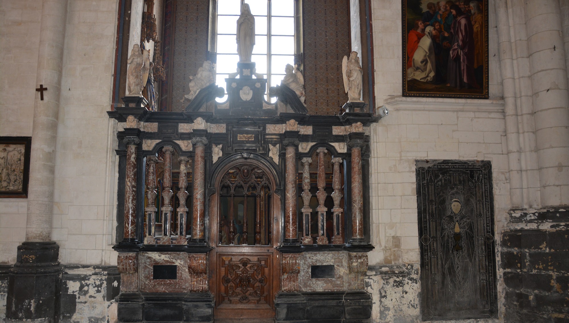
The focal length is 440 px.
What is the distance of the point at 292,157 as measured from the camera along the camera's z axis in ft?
22.6

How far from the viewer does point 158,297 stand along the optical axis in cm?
657

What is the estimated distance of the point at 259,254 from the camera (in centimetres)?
691

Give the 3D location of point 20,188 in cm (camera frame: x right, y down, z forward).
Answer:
(-410, 42, 676)

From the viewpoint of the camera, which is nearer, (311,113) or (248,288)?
(248,288)

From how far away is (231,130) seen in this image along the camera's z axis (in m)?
7.04

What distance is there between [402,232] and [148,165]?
4.26 m

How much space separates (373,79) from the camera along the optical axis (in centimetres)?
739

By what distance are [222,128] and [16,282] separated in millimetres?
3676

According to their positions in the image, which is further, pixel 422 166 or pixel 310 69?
pixel 310 69

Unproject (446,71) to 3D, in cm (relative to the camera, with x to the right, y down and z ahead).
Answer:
(280, -156, 750)

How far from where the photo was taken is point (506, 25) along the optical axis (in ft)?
24.2

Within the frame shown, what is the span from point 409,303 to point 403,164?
2.19 m

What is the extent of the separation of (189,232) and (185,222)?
2.43 meters

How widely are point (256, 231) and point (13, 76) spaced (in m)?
4.62

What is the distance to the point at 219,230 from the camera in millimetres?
7027

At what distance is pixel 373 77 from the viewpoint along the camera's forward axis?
7.39 metres

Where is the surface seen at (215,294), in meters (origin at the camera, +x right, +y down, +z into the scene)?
(-1.07, 2.06, 6.77)

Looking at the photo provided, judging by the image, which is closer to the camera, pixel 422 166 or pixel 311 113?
pixel 422 166

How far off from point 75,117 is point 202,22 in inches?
203

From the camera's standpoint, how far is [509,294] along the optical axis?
685 centimetres
